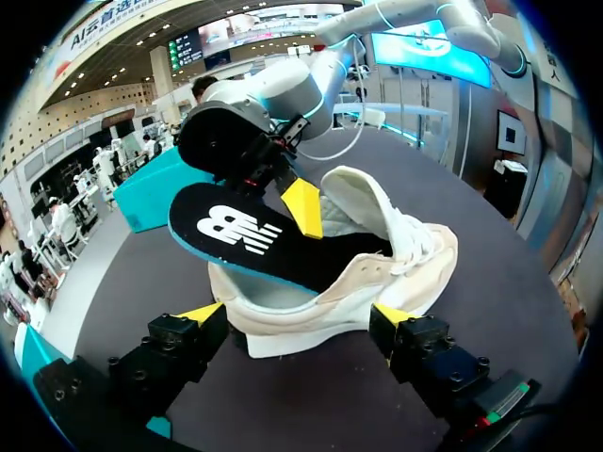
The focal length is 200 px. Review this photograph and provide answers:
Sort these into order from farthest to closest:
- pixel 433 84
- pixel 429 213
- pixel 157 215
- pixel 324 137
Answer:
pixel 433 84
pixel 324 137
pixel 157 215
pixel 429 213

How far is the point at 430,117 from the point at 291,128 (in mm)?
3118

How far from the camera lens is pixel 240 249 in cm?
10.8

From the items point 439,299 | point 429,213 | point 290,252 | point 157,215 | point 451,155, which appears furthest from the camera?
point 451,155

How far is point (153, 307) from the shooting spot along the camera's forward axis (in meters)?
0.239

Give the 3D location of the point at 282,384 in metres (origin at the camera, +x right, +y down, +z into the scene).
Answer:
(-0.017, 0.154, 0.155)

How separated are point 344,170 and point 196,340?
5.39 inches

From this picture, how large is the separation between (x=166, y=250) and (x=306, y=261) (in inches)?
13.80

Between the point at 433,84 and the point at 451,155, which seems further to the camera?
the point at 433,84

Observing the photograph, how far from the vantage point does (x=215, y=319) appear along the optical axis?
0.084 metres

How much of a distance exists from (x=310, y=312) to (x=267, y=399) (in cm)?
11.6

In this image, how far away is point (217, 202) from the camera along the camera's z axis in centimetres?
11.7

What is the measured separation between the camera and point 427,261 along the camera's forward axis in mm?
163

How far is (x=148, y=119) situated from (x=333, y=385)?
810.7cm

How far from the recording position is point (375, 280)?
0.463 feet

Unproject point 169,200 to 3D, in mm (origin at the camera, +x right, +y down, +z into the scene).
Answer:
(-300, -71, 385)

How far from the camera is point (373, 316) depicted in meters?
0.096

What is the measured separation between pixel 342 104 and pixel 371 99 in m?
3.529

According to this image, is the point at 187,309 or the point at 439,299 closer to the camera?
the point at 439,299

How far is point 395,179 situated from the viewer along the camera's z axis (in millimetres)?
434

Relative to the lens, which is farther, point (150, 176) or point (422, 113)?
point (422, 113)

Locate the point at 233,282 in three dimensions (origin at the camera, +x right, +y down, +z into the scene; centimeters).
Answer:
(-4.9, 3.9, 13.9)

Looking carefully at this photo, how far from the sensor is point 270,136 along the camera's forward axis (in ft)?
0.569
